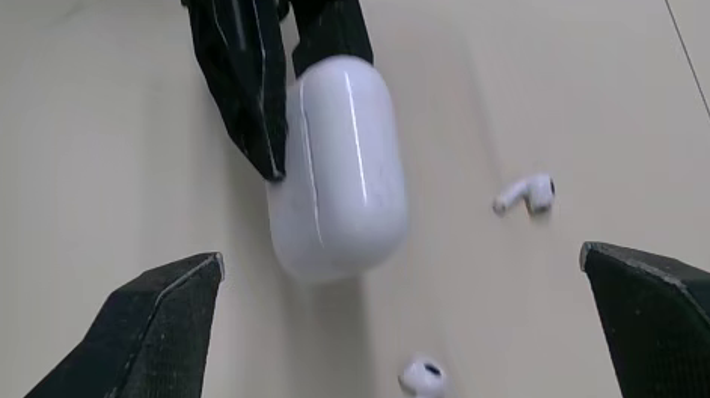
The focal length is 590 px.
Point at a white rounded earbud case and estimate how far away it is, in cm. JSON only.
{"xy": [336, 210], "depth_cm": 13.5}
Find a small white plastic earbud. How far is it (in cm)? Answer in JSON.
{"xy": [424, 379], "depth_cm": 23.1}
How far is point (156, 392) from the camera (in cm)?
7.1
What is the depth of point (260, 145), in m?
0.147
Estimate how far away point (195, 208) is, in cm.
24.0
